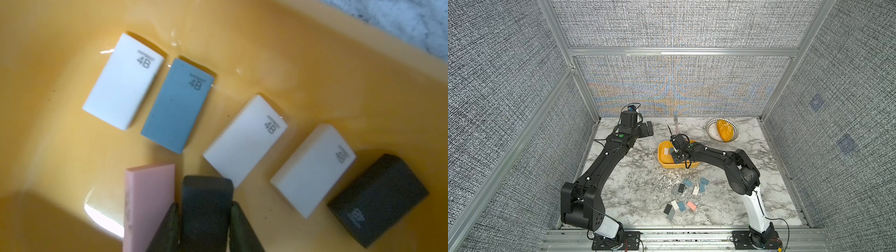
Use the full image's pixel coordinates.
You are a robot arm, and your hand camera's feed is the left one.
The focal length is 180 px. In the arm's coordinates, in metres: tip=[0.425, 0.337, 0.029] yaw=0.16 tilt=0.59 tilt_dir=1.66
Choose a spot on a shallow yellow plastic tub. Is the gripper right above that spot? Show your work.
Shallow yellow plastic tub: at (37, 38)
Where the gripper would land: (205, 215)
Gap right in the picture ~ -0.077 m
Gap up in the picture ~ 0.079 m
Picture right, in the arm's axes = (cos(yaw), sin(yaw)) = (cos(0.16), sin(0.16)) = (0.987, 0.159)
Picture up, in the arm's axes = (-sin(yaw), cos(yaw)) = (-0.159, 0.987)
Move = gap right * picture right + gap up * picture up = -0.077 * (0.987, 0.159) + 0.079 * (-0.159, 0.987) = (-0.089, 0.066) m
Target = tip + move = (0.425, 0.337) + (-0.089, 0.066) = (0.336, 0.403) m
Distance to move = sqrt((-0.089)**2 + 0.066**2) = 0.111 m
Lined up (within 0.02 m)? 0.111 >= 0.02, so no
